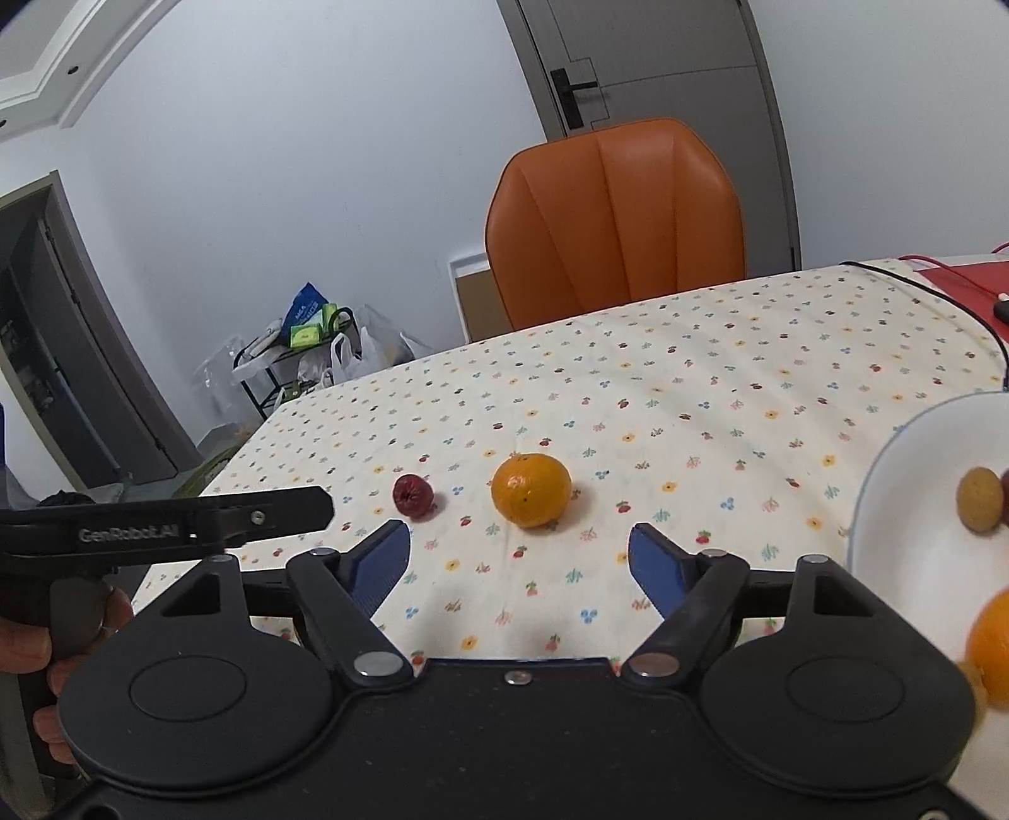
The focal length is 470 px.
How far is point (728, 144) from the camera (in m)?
1.413
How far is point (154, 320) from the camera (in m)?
2.061
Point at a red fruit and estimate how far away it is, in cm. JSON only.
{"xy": [412, 495], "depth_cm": 27.0}
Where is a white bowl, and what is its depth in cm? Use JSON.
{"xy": [909, 504], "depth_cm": 14.1}
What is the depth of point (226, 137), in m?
1.506
